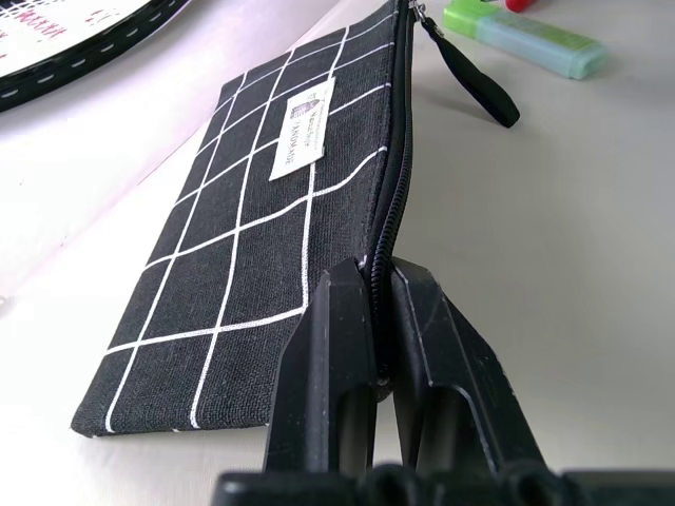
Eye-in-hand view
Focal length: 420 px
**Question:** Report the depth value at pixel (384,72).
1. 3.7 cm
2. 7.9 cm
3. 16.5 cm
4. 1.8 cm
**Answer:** 3.

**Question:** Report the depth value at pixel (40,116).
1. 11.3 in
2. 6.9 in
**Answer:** 1.

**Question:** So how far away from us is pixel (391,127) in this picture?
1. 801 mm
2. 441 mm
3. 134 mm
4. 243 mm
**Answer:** 3.

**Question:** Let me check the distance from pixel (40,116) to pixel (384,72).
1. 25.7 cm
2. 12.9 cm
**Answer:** 1.

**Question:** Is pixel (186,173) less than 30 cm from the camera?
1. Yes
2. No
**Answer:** 1.

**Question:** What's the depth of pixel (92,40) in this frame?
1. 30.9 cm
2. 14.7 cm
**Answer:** 1.

